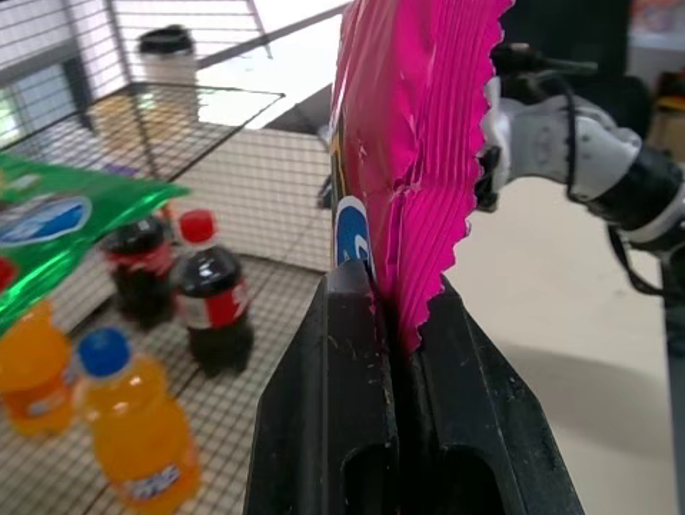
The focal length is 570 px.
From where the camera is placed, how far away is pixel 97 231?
29.7 cm

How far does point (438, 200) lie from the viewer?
0.232 ft

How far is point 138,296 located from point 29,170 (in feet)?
0.566

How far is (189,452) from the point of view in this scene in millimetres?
397

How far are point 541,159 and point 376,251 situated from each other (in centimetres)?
32.9

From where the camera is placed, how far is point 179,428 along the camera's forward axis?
380mm

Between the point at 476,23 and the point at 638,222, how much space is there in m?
0.373

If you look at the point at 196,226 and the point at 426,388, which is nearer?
the point at 426,388

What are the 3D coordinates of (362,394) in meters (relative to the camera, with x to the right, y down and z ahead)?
(0.002, 0.015, 0.062)

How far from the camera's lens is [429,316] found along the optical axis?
2.83 inches

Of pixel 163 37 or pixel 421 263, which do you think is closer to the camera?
pixel 421 263

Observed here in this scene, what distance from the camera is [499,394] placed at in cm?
6.6

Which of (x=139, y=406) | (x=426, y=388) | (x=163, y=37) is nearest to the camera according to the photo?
(x=426, y=388)

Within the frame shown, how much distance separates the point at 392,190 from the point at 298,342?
0.076 ft

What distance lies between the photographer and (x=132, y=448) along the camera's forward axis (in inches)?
14.06

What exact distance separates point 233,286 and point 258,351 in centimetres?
9.2

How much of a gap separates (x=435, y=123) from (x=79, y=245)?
26.3 centimetres

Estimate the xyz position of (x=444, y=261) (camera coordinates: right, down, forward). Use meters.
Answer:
(0.013, 0.000, 0.070)

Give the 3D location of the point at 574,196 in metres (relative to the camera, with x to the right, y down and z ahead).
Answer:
(0.161, -0.043, 0.395)

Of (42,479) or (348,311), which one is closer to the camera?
(348,311)

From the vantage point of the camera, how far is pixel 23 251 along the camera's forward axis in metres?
0.288

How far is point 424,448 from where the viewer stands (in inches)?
2.46

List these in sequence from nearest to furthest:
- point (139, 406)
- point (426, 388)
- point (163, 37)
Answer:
1. point (426, 388)
2. point (139, 406)
3. point (163, 37)
